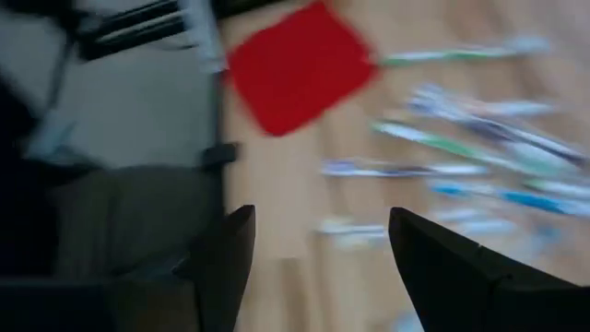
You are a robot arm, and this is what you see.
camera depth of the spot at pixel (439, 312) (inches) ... 3.0
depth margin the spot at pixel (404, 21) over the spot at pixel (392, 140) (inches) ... 2.3
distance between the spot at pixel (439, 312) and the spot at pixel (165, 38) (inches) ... 22.5
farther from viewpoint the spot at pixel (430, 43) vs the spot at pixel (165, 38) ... spot at pixel (165, 38)
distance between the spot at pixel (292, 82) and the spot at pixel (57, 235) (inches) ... 15.7
